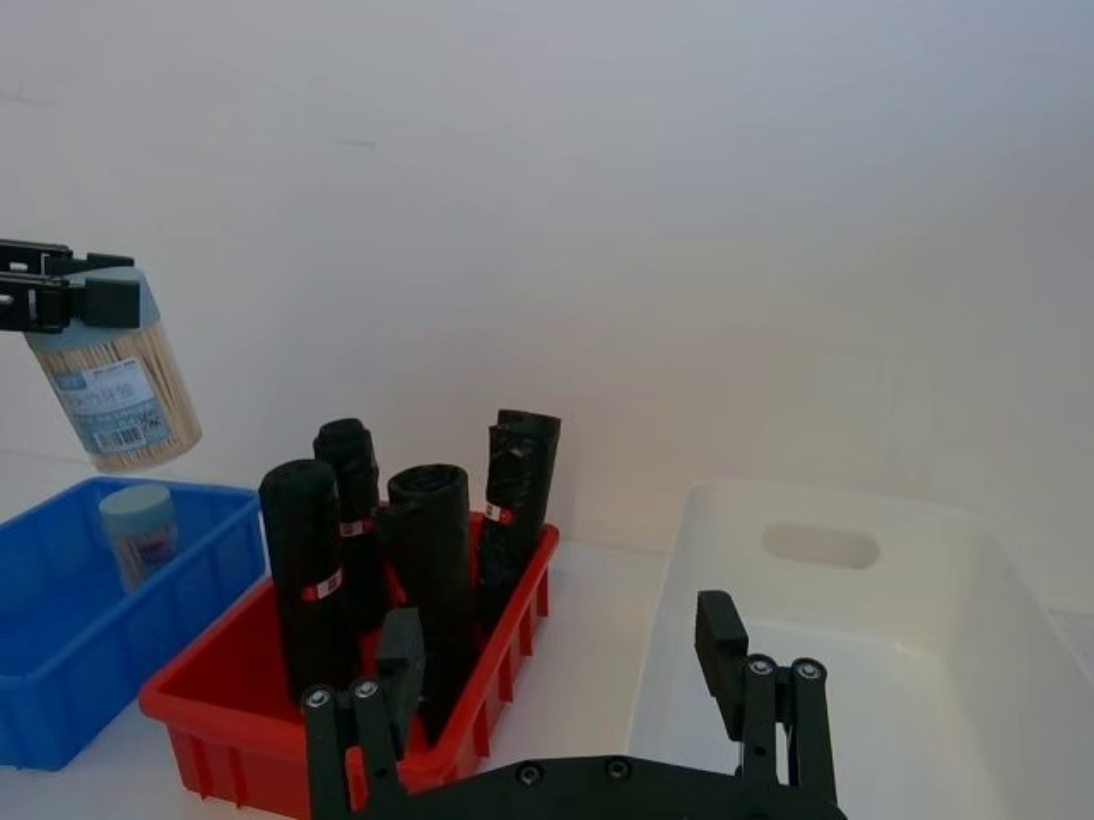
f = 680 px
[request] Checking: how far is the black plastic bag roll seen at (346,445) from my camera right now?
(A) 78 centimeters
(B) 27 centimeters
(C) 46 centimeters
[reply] (C)
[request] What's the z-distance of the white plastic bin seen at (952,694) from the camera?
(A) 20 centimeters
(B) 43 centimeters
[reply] (B)
